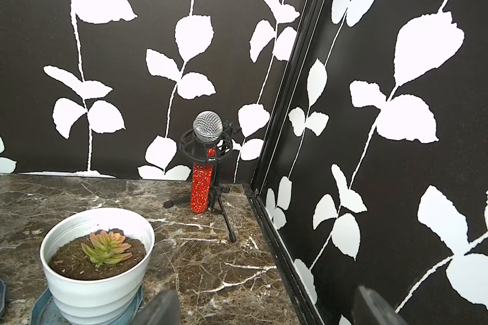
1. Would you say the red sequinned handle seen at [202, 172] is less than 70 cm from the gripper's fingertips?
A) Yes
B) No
A
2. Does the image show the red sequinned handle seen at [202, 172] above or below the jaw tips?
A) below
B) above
B
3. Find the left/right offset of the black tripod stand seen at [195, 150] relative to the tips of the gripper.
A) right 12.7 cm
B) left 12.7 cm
B
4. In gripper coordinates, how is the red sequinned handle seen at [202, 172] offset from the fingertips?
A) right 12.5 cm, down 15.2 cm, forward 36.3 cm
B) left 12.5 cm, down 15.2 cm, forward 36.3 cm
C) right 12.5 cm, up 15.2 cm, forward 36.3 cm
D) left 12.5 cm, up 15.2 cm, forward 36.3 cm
B
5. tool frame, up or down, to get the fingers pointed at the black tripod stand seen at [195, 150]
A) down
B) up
A
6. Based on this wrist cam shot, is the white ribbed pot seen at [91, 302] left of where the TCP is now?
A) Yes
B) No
A
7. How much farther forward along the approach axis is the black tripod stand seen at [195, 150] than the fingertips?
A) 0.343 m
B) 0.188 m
A
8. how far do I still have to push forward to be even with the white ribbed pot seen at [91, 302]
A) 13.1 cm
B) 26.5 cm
A
